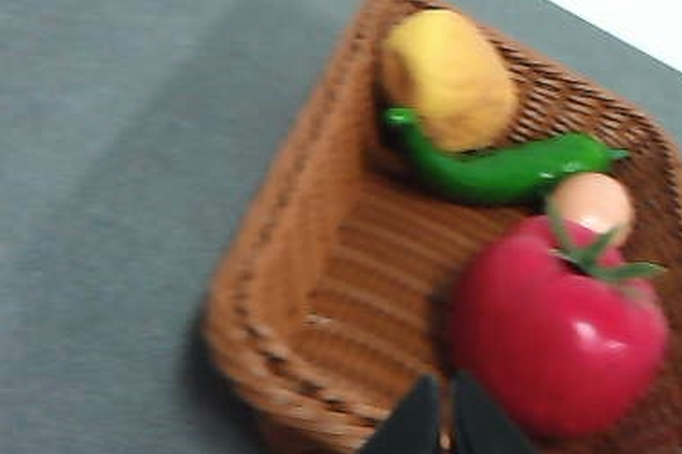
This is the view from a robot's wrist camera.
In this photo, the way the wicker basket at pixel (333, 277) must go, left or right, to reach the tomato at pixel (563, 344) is right.
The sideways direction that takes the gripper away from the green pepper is left.
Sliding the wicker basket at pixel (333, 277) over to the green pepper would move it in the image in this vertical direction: up.
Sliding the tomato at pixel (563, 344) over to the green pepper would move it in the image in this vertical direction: up.
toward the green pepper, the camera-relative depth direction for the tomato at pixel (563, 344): farther
